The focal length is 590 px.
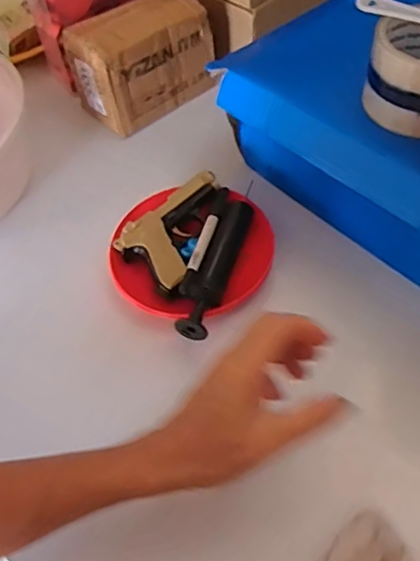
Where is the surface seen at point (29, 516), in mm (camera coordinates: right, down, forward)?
(-105, 137, 346)

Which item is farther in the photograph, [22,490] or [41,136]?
[41,136]

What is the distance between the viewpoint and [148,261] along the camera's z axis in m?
0.53

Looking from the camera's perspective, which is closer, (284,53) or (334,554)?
(334,554)

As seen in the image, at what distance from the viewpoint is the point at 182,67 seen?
0.66 m

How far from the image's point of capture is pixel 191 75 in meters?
0.68

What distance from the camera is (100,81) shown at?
2.037ft

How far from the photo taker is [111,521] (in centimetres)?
42.0

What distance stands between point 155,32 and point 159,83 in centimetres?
5.7

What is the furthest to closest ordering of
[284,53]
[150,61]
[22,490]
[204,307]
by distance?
[150,61], [284,53], [204,307], [22,490]

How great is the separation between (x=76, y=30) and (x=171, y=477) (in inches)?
19.33

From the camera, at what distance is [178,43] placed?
0.64m

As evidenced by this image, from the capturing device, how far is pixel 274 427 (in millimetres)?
342

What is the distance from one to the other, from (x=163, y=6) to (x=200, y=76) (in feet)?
0.29

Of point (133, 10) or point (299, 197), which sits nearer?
point (299, 197)

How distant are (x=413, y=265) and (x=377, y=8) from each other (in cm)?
21.7

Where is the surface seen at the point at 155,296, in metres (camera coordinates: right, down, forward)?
(-0.048, 0.014, 0.518)

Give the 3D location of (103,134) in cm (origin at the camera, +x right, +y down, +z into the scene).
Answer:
(-12.2, -16.8, 67.2)

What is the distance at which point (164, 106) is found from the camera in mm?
670

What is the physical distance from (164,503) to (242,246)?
0.22 metres

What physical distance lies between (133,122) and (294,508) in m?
0.43

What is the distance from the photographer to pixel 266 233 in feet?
1.75

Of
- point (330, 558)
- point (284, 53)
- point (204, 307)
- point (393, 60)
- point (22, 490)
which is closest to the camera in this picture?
point (22, 490)
